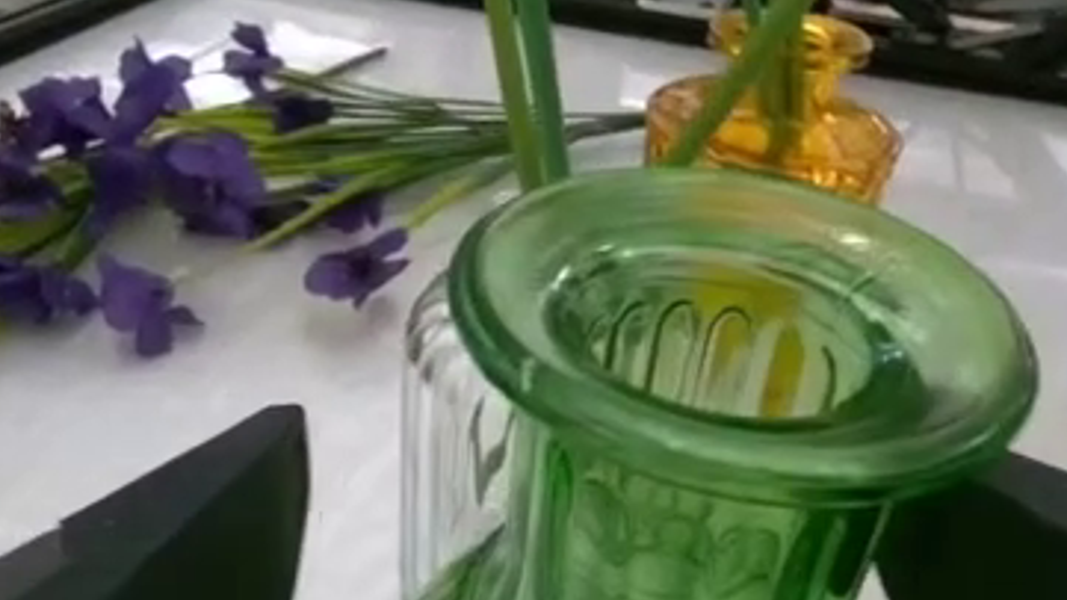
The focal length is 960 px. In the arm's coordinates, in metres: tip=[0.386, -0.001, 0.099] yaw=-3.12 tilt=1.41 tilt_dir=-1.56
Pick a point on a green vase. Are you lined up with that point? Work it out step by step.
Green vase: at (758, 362)
Spot straight below the gripper: (582, 464)
Error right in the picture ≈ 0.018 m
Error up in the picture ≈ 0.004 m
Picture right, in the arm's axes = (cos(yaw), sin(yaw)) = (cos(-3.12), sin(-3.12)) = (-1.000, -0.022)
Picture up, in the arm's axes = (-sin(yaw), cos(yaw)) = (0.022, -1.000)
Move = error right × picture right + error up × picture up = 0.018 × (-1.000, -0.022) + 0.004 × (0.022, -1.000) = (-0.018, -0.004) m
Goal = tip + move = (0.386, -0.001) + (-0.018, -0.004) = (0.368, -0.005) m
Length of the move = √((-0.018)² + (-0.004)²) = 0.018 m
Lined up (within 0.02 m)? 0.018 < 0.02, so yes
